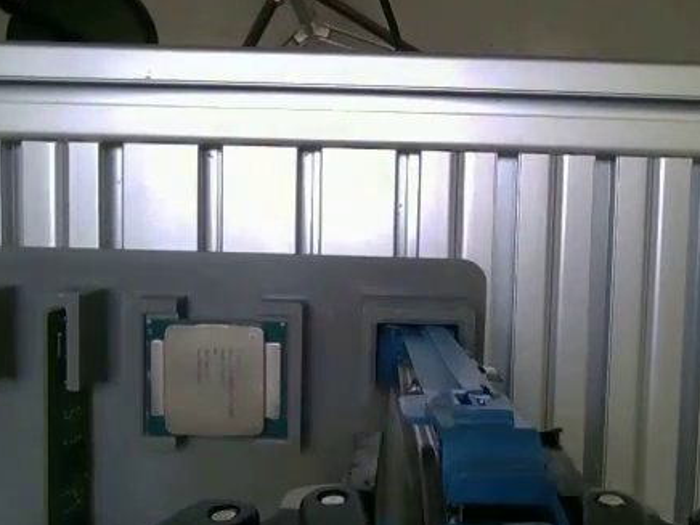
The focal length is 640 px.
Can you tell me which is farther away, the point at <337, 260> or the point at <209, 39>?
point at <209, 39>
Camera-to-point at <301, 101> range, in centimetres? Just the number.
25.5
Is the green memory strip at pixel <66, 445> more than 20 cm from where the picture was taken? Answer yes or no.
yes
